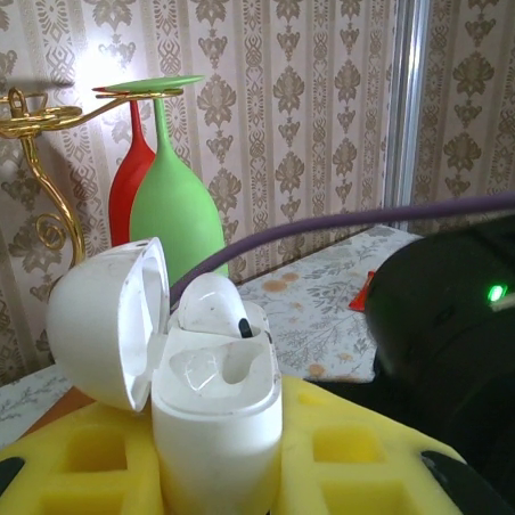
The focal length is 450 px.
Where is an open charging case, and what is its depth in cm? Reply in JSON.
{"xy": [215, 418], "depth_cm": 5.9}
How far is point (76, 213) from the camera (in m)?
0.564
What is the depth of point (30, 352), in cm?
57.7
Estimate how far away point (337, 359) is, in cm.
54.6
